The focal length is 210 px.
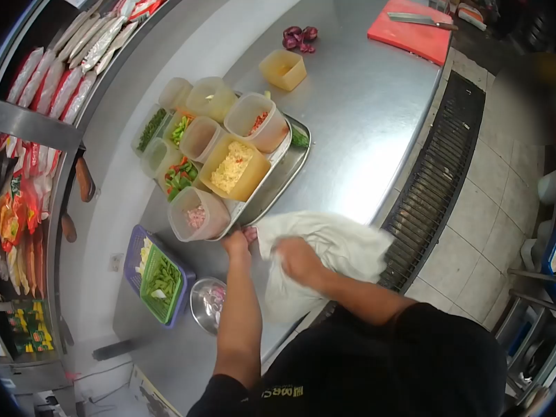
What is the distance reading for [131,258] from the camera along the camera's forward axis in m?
0.70

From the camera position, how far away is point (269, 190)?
58.7cm

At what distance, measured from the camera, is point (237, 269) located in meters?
0.46

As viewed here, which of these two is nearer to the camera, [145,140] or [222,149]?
[222,149]

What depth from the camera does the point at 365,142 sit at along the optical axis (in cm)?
52.3

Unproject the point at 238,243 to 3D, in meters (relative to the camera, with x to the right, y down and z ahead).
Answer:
(-0.095, 0.084, 0.509)

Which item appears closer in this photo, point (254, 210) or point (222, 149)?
point (222, 149)

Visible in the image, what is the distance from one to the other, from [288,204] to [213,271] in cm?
32.1

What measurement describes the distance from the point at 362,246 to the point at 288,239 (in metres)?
0.18

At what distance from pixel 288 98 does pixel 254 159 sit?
0.33 meters

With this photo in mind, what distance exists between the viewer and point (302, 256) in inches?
18.67

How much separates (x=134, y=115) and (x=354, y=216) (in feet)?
2.50

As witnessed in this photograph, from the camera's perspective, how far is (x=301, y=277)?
46.3 cm

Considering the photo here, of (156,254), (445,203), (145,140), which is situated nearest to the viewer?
(145,140)

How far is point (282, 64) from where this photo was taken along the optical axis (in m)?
0.56

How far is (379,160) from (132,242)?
2.920ft

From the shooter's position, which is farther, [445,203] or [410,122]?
[445,203]

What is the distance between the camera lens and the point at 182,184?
47.6cm

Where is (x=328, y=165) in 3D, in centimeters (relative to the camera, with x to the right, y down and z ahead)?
(13.5, -11.7, 55.5)

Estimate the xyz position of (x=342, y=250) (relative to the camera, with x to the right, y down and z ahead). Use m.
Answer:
(0.154, 0.101, 0.487)

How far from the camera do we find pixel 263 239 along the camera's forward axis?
0.56 meters

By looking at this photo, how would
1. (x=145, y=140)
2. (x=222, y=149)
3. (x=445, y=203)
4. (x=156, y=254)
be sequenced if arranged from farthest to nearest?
1. (x=445, y=203)
2. (x=156, y=254)
3. (x=145, y=140)
4. (x=222, y=149)

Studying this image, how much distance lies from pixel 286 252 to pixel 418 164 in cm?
124.6
